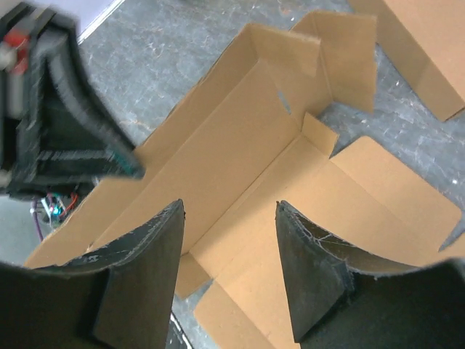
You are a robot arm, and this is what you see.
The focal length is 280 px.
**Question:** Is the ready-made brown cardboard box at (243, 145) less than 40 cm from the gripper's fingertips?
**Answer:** Yes

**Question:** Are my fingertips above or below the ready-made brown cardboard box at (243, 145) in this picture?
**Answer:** Below

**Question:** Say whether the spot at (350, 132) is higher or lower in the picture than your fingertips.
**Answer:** Higher

